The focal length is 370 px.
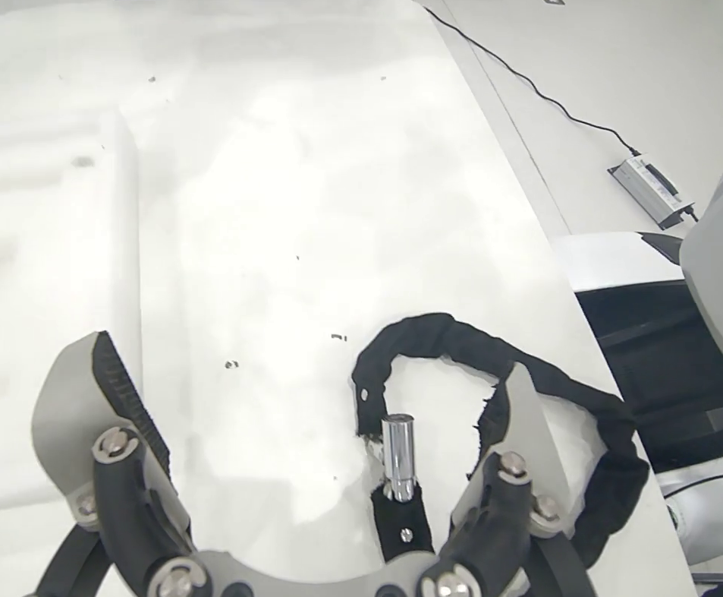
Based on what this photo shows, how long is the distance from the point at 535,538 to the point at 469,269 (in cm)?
26.4

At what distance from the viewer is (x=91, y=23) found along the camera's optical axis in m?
0.432

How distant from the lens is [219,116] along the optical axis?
37.6cm

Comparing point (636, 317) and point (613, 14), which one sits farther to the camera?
point (613, 14)

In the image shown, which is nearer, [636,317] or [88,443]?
[88,443]

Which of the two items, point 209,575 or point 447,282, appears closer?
point 209,575

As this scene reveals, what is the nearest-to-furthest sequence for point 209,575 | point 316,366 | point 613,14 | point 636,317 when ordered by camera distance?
1. point 209,575
2. point 316,366
3. point 636,317
4. point 613,14

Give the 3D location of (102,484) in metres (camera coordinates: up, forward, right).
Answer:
(-0.039, 0.066, -0.055)

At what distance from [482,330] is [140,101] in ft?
1.330

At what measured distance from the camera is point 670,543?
9.19 inches

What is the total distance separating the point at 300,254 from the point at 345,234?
1.75 inches

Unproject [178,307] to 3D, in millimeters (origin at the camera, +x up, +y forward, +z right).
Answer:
(-5, 262, -138)

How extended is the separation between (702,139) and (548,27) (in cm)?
88.2

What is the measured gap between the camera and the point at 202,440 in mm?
217

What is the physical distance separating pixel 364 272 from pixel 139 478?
0.817 feet

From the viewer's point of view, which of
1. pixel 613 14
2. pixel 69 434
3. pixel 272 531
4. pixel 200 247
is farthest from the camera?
pixel 613 14

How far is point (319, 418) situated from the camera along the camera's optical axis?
23.8 centimetres

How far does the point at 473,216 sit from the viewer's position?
359 mm

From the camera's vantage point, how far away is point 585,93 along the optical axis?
1717 millimetres

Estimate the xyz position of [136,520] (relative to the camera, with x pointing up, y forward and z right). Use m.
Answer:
(-0.044, 0.061, -0.044)

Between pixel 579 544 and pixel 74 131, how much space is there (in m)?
0.480

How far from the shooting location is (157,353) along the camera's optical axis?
241 mm

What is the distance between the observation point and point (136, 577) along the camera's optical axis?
0.054 meters
